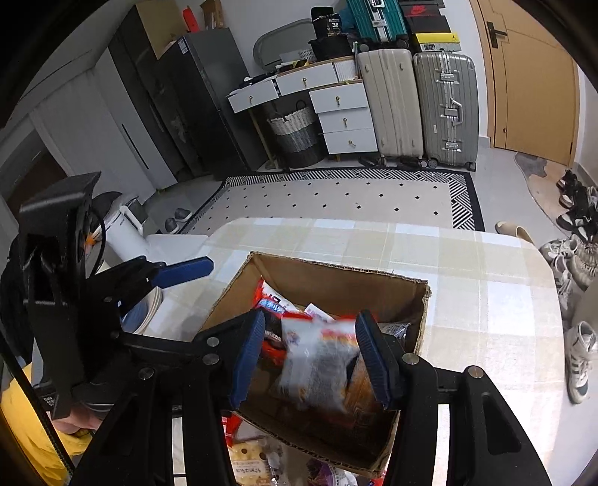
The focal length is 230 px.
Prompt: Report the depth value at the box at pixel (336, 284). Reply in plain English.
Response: In camera coordinates, the box at pixel (336, 284) has a depth of 241 mm.

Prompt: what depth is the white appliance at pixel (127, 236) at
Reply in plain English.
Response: The white appliance at pixel (127, 236) is at a depth of 767 mm.

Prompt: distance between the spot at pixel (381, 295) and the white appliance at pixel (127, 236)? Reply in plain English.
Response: The distance separating the spot at pixel (381, 295) and the white appliance at pixel (127, 236) is roughly 1028 mm.

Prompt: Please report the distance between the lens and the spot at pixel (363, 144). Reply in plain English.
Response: The distance between the camera and the spot at pixel (363, 144) comes out to 1438 mm.

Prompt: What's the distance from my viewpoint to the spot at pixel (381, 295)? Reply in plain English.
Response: As far as I can tell, the spot at pixel (381, 295) is 218 mm from the camera.

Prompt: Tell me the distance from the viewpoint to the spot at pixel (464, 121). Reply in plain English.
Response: In camera coordinates, the spot at pixel (464, 121) has a depth of 951 mm.

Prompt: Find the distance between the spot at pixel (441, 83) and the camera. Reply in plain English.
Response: The image puts the spot at pixel (441, 83) at a depth of 843 mm.

